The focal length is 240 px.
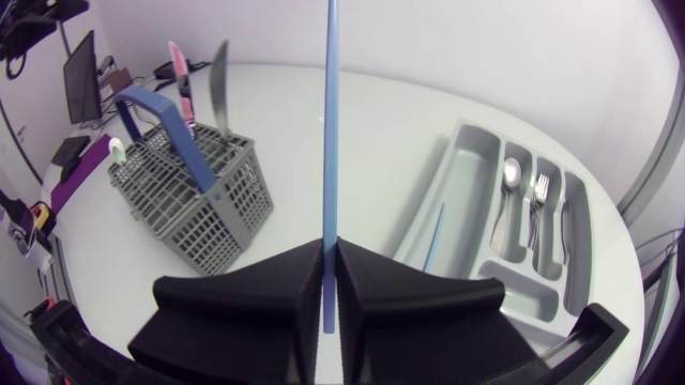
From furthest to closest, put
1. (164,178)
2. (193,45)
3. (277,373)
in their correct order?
1. (193,45)
2. (164,178)
3. (277,373)

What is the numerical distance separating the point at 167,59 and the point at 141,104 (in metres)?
1.370

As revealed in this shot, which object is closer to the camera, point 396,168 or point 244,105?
point 396,168

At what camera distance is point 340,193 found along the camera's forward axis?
353 millimetres

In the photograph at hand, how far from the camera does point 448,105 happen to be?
51.6 cm

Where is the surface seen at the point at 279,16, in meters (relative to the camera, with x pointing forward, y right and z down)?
(0.638, -0.169, -0.525)

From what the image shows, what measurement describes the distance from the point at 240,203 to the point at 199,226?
5.9cm

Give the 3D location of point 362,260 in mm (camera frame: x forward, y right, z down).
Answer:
(68, 9, 23)

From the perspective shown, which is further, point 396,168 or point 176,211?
point 396,168

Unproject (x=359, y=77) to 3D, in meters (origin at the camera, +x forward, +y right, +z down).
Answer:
(0.641, 0.074, -0.290)

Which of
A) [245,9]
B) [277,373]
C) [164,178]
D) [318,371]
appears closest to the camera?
[277,373]

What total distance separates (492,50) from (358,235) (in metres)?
0.545

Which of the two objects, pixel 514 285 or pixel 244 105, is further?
pixel 244 105

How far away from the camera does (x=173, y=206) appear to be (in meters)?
0.194

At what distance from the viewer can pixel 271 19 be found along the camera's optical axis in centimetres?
65.8

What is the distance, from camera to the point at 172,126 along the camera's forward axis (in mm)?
159

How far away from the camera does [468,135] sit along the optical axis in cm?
37.2

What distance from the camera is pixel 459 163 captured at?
1.240 ft

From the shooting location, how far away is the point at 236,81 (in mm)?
709

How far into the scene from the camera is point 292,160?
40.8 centimetres

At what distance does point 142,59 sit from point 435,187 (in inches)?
77.35

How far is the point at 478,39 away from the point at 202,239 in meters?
0.670

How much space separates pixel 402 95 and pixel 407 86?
0.065 m
